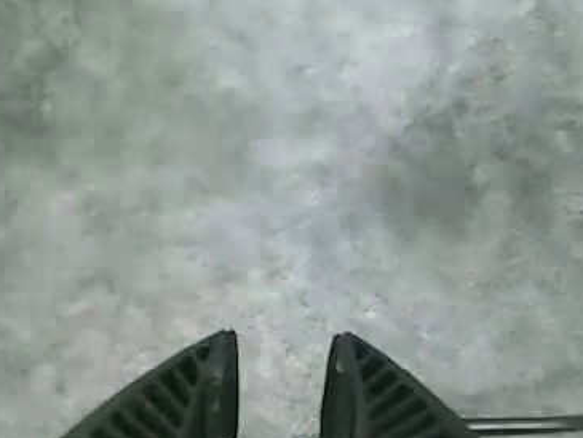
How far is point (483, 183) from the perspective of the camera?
17.8 centimetres

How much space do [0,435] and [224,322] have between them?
0.066 meters

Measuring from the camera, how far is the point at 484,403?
0.183 meters

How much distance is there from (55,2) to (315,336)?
0.104 meters

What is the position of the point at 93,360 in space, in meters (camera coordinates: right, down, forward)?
(-0.051, 0.037, 0.186)

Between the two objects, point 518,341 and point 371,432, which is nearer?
point 371,432

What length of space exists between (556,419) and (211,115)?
0.116 metres

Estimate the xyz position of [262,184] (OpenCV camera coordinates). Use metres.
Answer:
(-0.007, -0.009, 0.180)

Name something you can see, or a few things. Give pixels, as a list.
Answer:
- thin black cable (574, 421)

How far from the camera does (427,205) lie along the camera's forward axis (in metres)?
0.179

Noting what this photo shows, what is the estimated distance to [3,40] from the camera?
18.0 centimetres

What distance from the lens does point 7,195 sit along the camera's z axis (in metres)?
0.183

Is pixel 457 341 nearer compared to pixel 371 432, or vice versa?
pixel 371 432

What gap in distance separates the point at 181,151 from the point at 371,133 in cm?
4.7

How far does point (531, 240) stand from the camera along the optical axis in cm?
17.8

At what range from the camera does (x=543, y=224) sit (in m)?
0.178

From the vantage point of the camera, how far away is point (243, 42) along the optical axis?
177 mm

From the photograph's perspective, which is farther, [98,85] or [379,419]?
[98,85]
